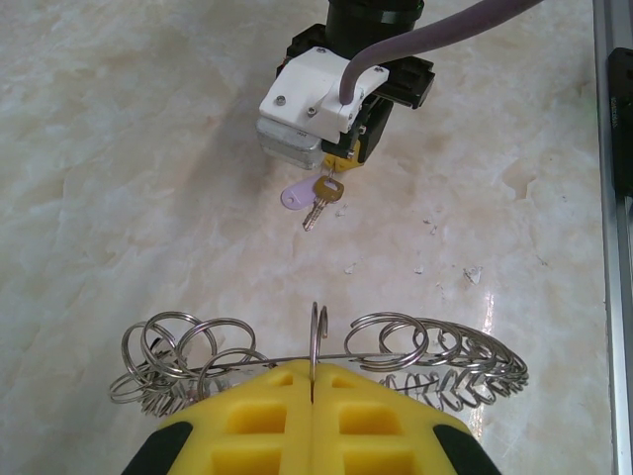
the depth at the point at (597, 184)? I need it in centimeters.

34.6 centimetres

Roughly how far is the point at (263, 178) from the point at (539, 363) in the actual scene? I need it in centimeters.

25.4 centimetres

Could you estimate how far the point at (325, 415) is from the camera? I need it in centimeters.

6.6 centimetres

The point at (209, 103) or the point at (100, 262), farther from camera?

the point at (209, 103)

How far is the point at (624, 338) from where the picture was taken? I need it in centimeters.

28.3 centimetres

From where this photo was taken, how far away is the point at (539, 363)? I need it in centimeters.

27.2 centimetres

